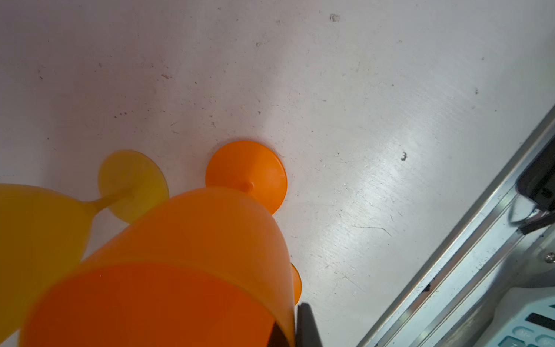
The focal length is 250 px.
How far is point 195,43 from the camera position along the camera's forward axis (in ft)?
0.718

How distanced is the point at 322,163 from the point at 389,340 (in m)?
0.200

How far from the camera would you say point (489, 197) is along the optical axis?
211mm

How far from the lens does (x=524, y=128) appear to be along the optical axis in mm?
195

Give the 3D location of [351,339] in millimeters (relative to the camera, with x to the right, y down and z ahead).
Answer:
(82, 173, 268)

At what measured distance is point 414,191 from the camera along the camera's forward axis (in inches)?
8.66

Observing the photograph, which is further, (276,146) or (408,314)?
(408,314)

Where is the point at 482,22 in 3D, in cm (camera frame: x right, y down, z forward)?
(15.6, -10.7, 18.4)

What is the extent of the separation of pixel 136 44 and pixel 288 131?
5.93 inches

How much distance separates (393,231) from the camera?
23.2cm

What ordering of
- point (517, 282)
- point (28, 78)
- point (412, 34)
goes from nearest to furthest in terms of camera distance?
1. point (412, 34)
2. point (517, 282)
3. point (28, 78)

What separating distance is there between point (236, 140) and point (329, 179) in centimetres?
9.3

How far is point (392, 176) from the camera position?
22.0cm

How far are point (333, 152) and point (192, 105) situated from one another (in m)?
0.134

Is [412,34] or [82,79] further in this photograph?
[82,79]

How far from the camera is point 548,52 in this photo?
18.1 centimetres

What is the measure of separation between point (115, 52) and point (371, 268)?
1.003 feet

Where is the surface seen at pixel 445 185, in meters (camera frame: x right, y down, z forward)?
(0.150, 0.010, 0.215)

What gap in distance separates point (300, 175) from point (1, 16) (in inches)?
11.84

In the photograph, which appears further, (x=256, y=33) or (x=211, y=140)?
(x=211, y=140)

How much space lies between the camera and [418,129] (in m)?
0.208

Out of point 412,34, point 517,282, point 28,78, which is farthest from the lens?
point 28,78

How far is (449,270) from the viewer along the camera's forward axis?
232mm
